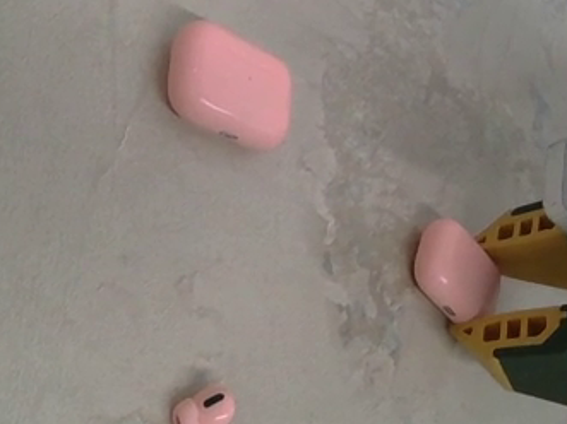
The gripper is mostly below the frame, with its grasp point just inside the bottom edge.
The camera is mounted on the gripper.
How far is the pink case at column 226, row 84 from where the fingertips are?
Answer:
It's 18.8 centimetres.
